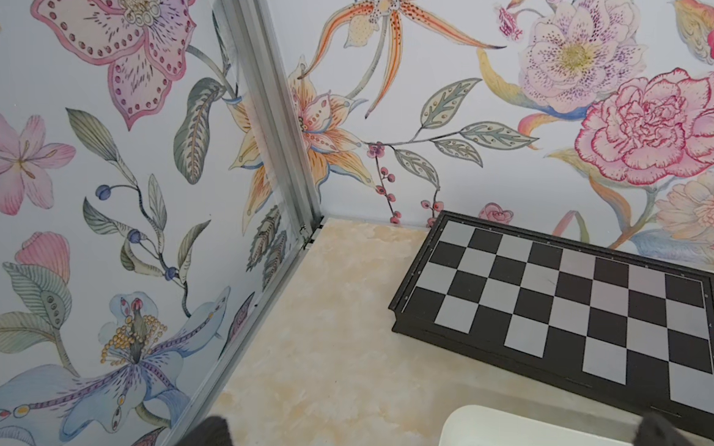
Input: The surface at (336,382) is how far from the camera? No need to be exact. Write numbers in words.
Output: Seventeen inches.
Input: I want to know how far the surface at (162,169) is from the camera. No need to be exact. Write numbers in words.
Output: Seventeen inches.
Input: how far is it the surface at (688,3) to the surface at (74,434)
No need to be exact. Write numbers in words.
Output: Twenty-four inches.
